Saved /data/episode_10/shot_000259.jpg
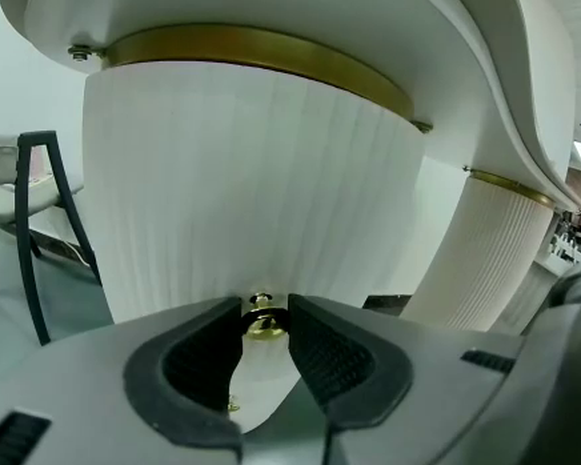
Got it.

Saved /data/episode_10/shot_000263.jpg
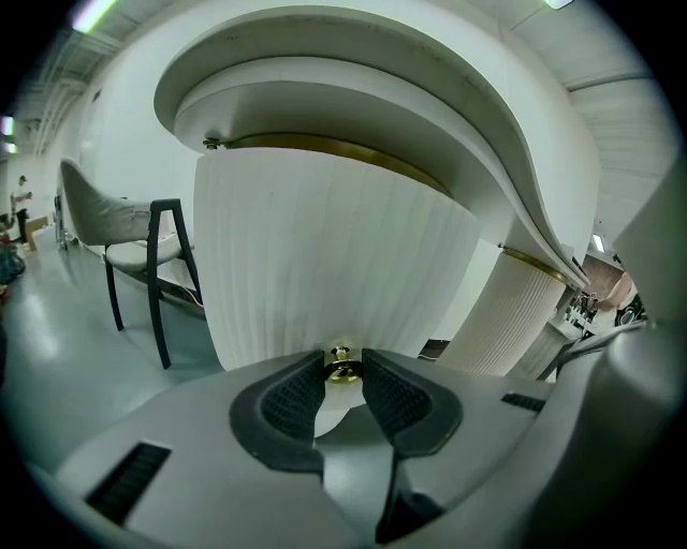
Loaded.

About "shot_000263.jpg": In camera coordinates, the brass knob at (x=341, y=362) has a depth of 9.7 cm.
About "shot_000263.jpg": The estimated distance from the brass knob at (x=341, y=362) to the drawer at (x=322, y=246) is 7.5 cm.
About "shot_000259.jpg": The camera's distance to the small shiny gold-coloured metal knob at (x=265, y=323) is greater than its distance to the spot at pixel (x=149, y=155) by 3.2 cm.
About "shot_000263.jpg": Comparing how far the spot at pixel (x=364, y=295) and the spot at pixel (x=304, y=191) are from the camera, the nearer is the spot at pixel (x=304, y=191).
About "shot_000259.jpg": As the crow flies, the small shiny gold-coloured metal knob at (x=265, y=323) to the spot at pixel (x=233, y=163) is 8.4 cm.
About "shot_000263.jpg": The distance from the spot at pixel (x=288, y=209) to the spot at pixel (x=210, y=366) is 85.4 cm.
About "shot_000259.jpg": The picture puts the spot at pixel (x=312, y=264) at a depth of 11.3 cm.
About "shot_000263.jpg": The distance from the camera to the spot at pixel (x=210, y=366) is 54.5 cm.
